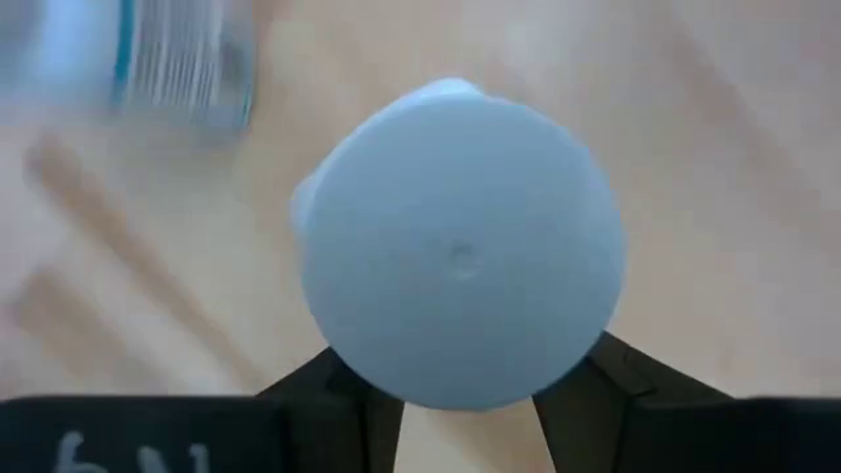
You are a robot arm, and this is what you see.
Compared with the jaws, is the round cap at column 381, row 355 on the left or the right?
Going by the photo, left.
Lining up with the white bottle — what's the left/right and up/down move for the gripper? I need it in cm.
0.7 centimetres left and 3.4 centimetres up, roughly.
